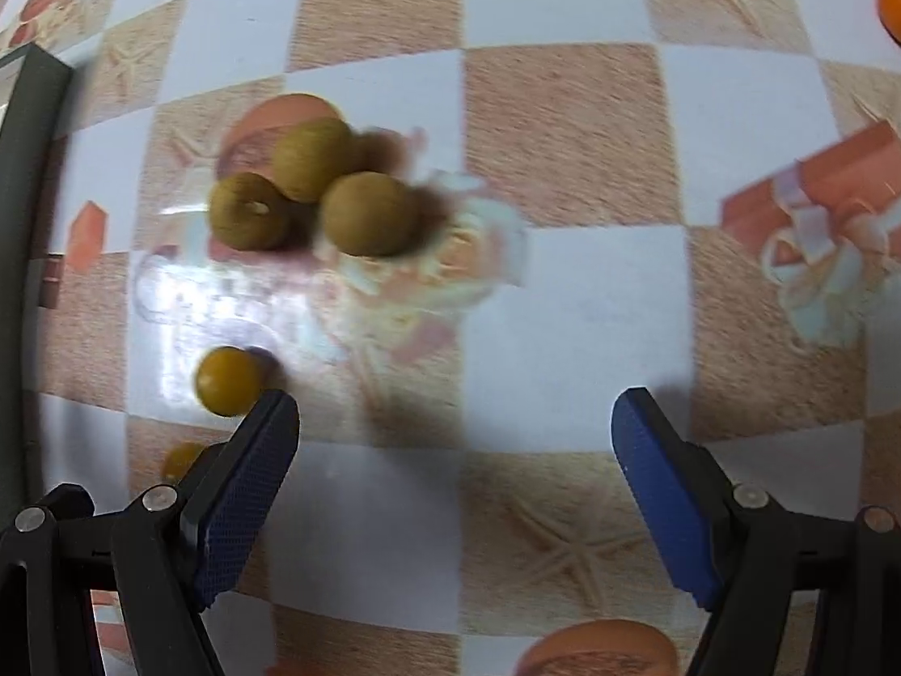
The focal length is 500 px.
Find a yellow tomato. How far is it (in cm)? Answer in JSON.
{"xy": [230, 380], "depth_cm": 13.5}
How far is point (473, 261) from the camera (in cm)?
14.4
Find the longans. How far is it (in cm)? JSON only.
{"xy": [314, 157], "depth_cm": 13.6}
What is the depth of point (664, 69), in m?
0.145
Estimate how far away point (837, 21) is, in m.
0.136
